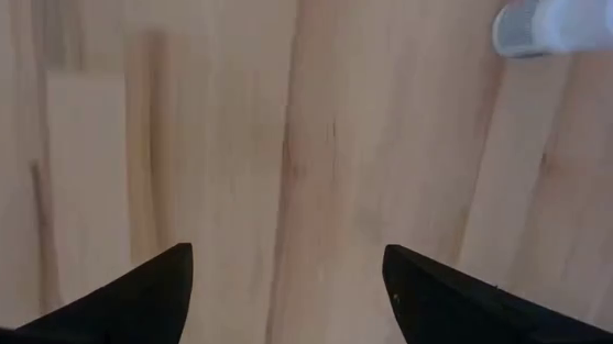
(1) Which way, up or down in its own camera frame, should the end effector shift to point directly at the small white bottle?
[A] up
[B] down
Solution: [A] up
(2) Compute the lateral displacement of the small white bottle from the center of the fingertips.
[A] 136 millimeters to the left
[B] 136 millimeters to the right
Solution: [B] 136 millimeters to the right
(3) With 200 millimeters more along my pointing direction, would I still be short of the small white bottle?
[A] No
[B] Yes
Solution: [A] No
